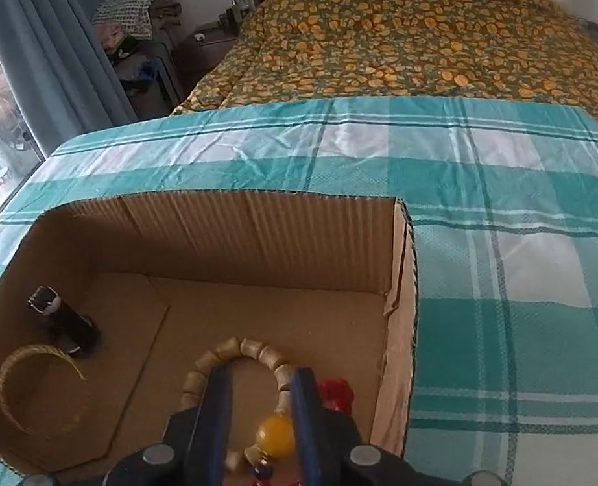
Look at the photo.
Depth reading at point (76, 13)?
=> 138.2 cm
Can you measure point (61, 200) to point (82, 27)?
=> 148.6 cm
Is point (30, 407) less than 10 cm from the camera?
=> nope
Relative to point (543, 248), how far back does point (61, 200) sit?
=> 18.9 cm
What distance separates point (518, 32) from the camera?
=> 139.0 cm
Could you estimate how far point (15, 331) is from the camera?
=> 25.7 cm
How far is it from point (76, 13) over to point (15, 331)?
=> 176.5 cm
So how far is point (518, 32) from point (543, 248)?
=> 164.2 cm
